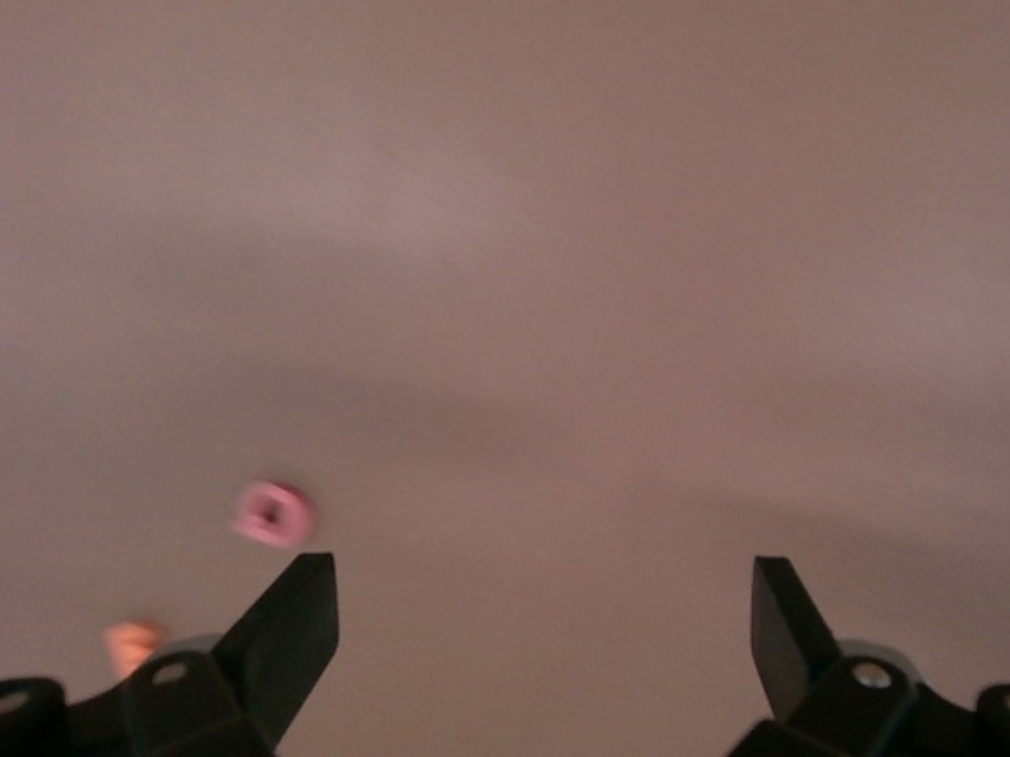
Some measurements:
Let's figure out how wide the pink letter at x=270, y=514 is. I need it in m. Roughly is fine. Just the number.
0.04

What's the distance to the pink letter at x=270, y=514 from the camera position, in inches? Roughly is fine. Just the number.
15

